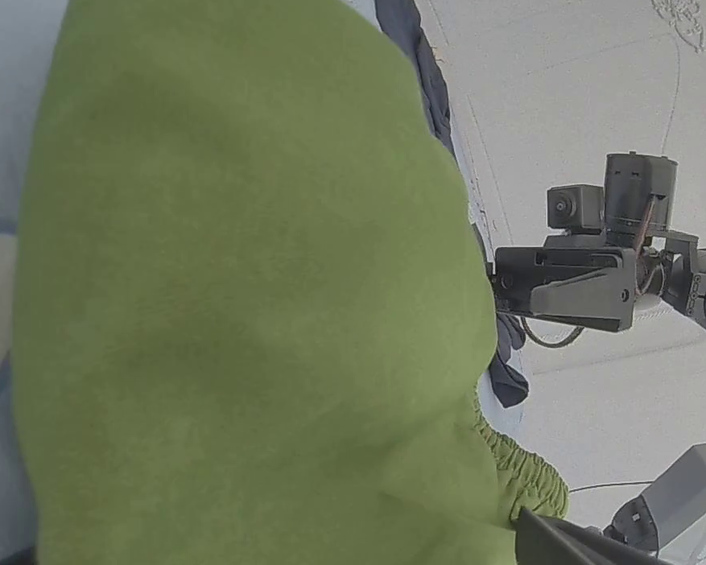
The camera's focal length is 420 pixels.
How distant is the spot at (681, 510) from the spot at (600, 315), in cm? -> Around 31.3 cm.
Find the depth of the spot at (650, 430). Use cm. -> About 70.1 cm.
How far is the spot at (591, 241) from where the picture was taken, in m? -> About 0.260 m from the camera.
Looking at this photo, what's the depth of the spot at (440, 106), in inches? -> It's about 25.0 in away.
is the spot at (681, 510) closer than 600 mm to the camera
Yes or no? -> Yes
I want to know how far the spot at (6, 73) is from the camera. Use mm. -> Approximately 71 mm.
